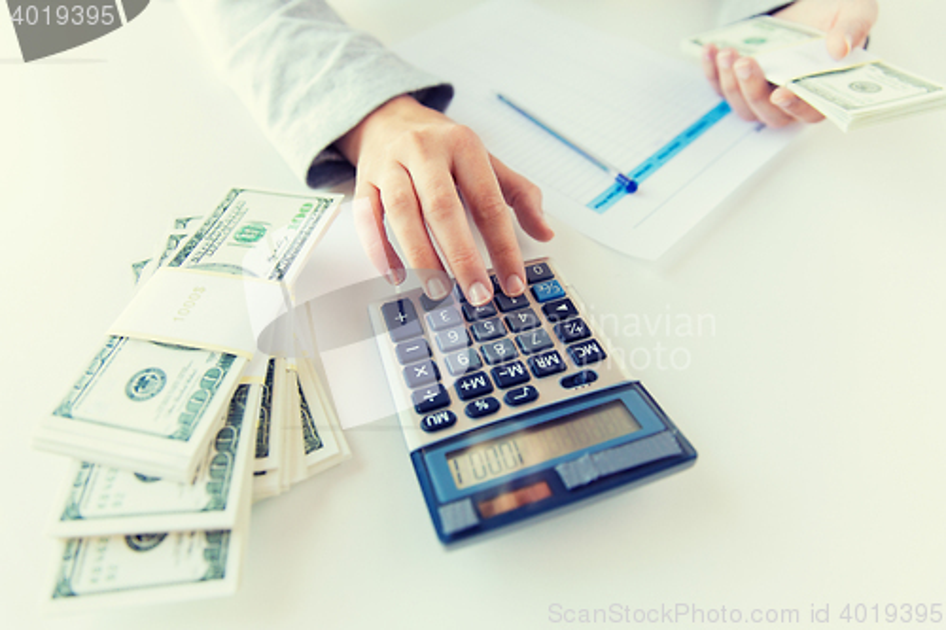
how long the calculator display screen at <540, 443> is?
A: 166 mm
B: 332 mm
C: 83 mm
C

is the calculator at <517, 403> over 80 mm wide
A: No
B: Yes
B

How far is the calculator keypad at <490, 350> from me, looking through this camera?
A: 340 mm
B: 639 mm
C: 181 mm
A

